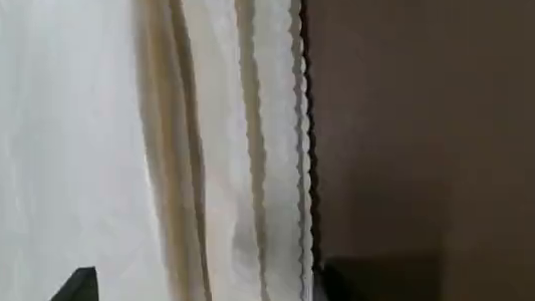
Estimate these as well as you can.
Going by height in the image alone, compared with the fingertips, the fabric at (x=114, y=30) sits higher.
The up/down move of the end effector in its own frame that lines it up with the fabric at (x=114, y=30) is 0.102 m up.
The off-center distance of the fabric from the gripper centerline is 0.049 m left.
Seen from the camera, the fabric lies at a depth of 0.193 m.
